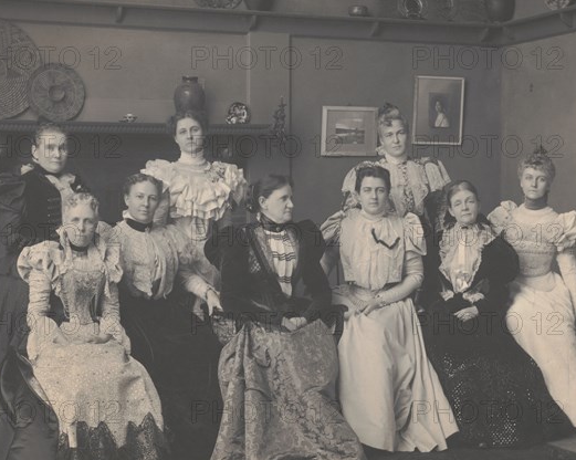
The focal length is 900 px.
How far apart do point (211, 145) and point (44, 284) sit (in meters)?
2.10

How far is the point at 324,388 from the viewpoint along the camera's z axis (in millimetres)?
4338

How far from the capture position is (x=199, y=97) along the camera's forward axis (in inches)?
221

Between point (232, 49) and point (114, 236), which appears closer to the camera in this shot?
point (114, 236)

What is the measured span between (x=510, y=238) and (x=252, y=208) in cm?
151

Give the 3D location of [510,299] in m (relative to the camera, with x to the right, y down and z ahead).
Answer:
(1.22, 0.38, 4.93)

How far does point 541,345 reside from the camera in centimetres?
475

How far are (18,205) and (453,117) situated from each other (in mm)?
2798

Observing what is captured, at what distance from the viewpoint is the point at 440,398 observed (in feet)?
15.2

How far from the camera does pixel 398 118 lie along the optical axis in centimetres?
505

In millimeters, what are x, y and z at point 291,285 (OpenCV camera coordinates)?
(16, 276, 4441)

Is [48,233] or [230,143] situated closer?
[48,233]

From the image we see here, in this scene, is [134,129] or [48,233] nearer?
[48,233]

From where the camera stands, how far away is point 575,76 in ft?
18.8

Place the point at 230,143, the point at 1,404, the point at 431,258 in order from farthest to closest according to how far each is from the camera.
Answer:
the point at 230,143 → the point at 431,258 → the point at 1,404

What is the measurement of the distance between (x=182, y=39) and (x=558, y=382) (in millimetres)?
2940

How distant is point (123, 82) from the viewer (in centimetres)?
536

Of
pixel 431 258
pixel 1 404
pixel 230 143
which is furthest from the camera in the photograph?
pixel 230 143

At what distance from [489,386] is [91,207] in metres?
2.21

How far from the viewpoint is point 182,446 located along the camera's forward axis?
13.7 feet

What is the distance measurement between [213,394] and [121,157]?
1.96 meters

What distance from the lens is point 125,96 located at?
5392 mm

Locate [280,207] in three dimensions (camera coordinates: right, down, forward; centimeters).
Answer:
(-4, -11, 436)
